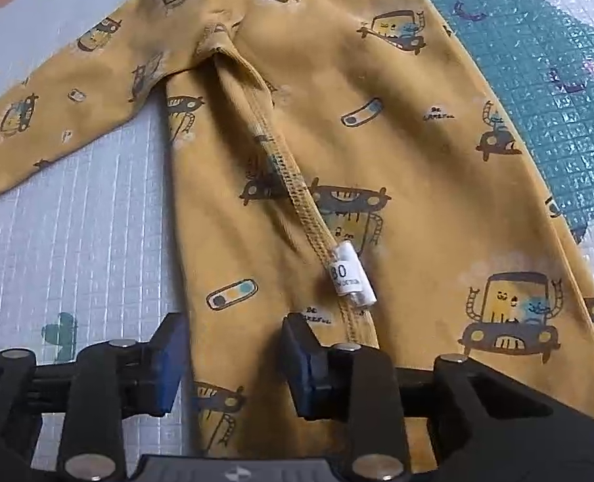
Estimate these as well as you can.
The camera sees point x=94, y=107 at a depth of 24.1 cm.
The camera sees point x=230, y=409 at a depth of 15.5 cm.
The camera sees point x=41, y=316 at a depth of 20.1 cm.
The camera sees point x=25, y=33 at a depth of 31.5 cm.
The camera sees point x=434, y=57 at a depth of 18.9 cm.
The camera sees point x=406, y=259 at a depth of 16.2 cm.
